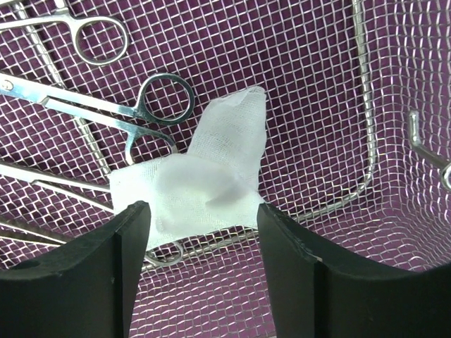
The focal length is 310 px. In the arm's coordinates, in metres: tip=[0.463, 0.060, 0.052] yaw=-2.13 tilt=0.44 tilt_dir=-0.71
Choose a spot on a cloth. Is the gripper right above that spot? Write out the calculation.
Cloth: pixel (196, 186)
Where the gripper would land: (199, 182)
Offset right in the image ~ -0.002 m
Offset up in the image ~ -0.002 m
Image right, in the arm's axes = (cos(yaw), sin(yaw)) = (cos(-2.13), sin(-2.13)) = (-0.531, -0.848)
Image up, in the arm's axes = (-sin(yaw), cos(yaw)) = (0.848, -0.531)
Move = offset right * image right + offset up * image up = -0.002 * (-0.531, -0.848) + (-0.002) * (0.848, -0.531) = (-0.001, 0.003) m
Target = tip + move = (0.463, 0.060) + (-0.001, 0.003) = (0.462, 0.063) m
Length of the move = sqrt((-0.001)**2 + 0.003**2) = 0.003 m
Lined up (within 0.02 m)? 0.003 < 0.02, so yes
